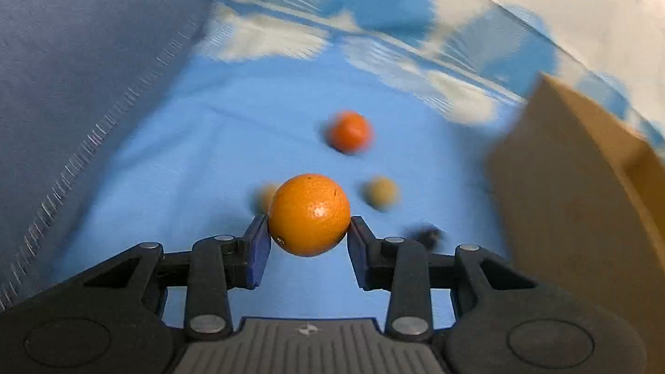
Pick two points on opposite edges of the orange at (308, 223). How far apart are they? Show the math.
Real size: about 3.4 cm
Endpoints: (293, 177), (319, 255)
Apparent size = sqrt((319 - 293)^2 + (255 - 177)^2) = 82 px
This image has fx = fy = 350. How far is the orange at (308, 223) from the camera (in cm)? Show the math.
Depth = focal length * real size / apparent size = 350 * 3.4 / 82 = 14.5 cm
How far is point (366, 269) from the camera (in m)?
0.10
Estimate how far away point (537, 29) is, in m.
0.50
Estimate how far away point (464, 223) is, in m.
0.30
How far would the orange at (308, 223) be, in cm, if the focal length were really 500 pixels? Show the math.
Depth = focal length * real size / apparent size = 500 * 3.4 / 82 = 20.7 cm
